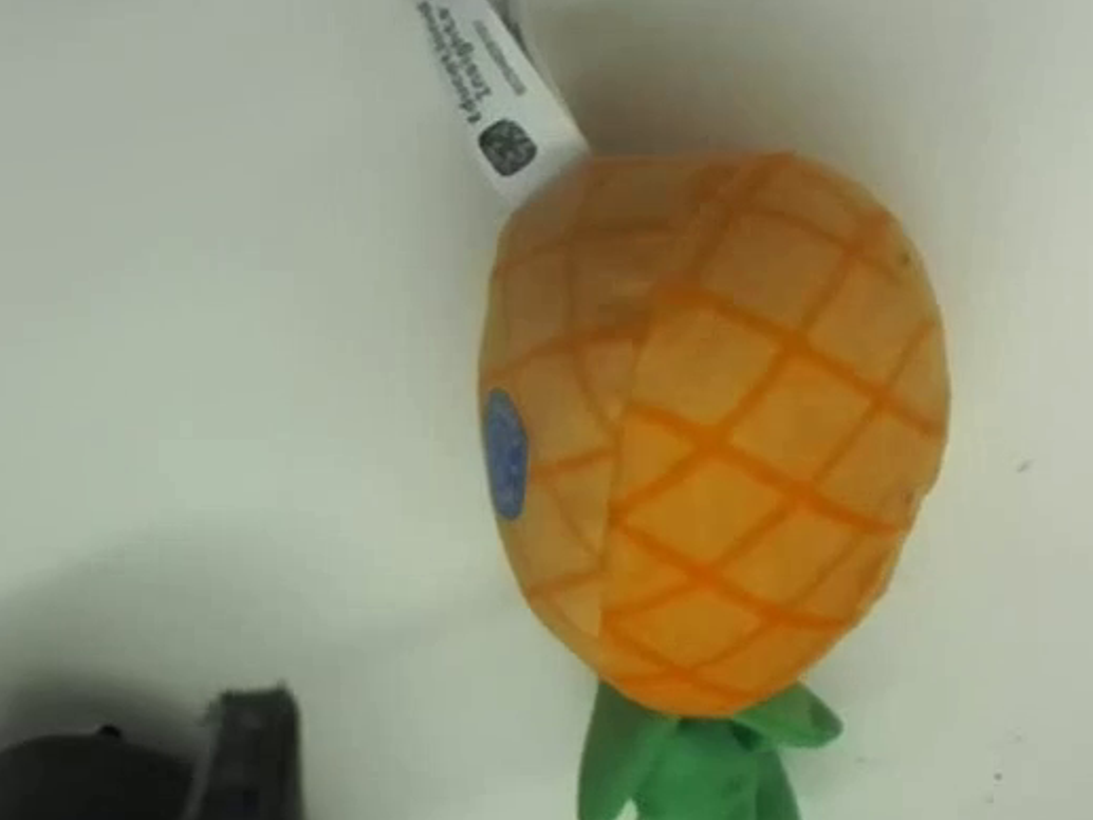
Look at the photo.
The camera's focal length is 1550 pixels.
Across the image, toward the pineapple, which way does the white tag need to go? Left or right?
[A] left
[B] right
[B] right

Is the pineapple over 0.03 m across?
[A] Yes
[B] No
[A] Yes

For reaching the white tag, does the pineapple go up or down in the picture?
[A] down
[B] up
[B] up

